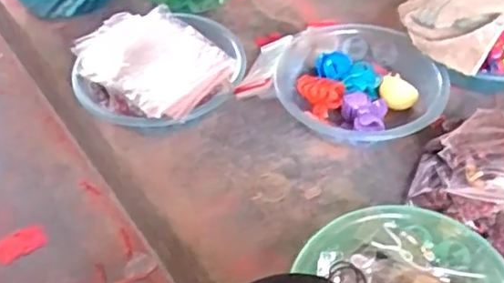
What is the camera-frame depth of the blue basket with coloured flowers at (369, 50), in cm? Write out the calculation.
Edges: (273, 82), (450, 82)
Real span parallel to the image plane ~ 25.7 cm
Apparent span = 450 - 273 = 177 px
Focal length ~ 630 px
Distance = focal length * real span / apparent span = 630 * 25.7 / 177 = 91.5 cm
